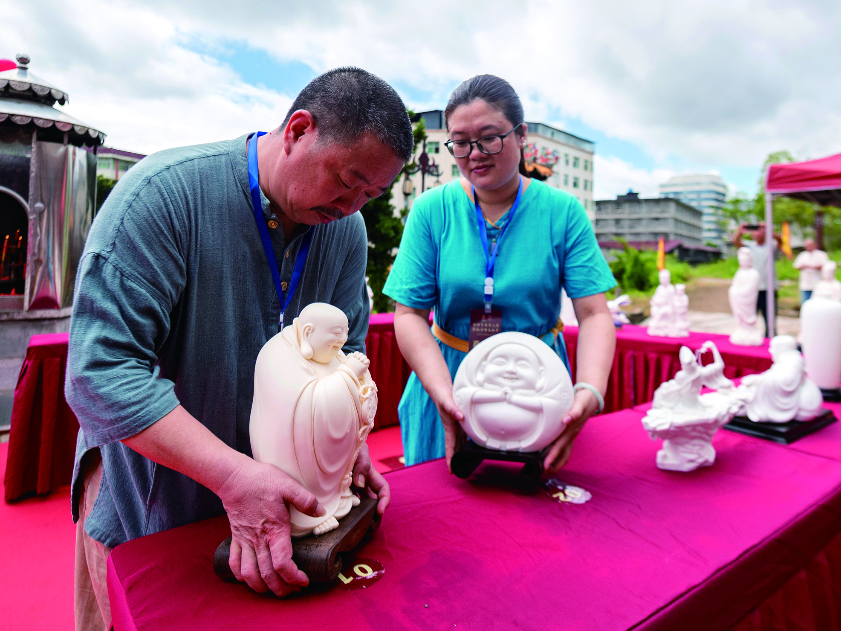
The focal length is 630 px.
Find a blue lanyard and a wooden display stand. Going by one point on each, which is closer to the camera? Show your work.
Blue lanyard: pixel (267, 234), depth ≈ 93.0 cm
Wooden display stand: pixel (319, 546), depth ≈ 82.4 cm
Compare the depths: 82.4 < 93.0
Closer to the camera: wooden display stand
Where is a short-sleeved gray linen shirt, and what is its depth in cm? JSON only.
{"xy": [185, 322], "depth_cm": 89.4}
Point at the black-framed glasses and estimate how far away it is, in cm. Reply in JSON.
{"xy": [480, 143], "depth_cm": 122.8}
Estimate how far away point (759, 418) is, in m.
1.538
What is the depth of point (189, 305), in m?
0.886
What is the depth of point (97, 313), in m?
0.766
